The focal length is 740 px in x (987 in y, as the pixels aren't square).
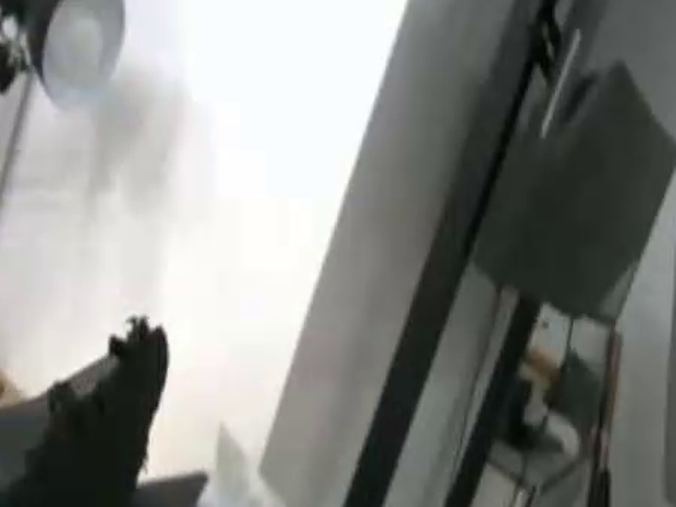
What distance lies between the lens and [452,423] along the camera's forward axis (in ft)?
4.386

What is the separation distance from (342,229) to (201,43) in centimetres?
27.1

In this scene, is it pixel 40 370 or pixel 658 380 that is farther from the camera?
pixel 658 380

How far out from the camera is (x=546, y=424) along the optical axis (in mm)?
2096

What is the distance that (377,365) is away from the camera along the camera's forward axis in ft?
3.455

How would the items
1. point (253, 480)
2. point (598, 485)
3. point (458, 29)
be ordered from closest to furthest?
point (253, 480) → point (458, 29) → point (598, 485)

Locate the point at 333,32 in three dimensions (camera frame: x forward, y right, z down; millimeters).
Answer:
(891, -3, -193)

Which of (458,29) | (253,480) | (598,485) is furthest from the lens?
(598,485)

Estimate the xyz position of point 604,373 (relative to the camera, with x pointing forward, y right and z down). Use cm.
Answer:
(247.2, 93.1, 31.1)

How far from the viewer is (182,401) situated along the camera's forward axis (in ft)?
3.136

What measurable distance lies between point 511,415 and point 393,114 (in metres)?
1.206

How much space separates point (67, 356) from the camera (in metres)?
1.056

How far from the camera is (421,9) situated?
87.7cm

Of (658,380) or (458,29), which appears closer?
(458,29)

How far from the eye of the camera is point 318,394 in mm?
950

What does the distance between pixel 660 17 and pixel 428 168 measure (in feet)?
1.056

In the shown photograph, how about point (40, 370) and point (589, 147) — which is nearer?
point (589, 147)

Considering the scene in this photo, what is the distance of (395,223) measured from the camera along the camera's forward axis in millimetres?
972

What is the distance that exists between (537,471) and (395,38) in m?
1.211

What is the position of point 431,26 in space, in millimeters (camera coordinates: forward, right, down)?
(902, 115, -204)

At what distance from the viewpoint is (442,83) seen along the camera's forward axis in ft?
3.149

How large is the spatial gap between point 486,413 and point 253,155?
2.269 ft

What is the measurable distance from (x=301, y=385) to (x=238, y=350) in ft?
0.277
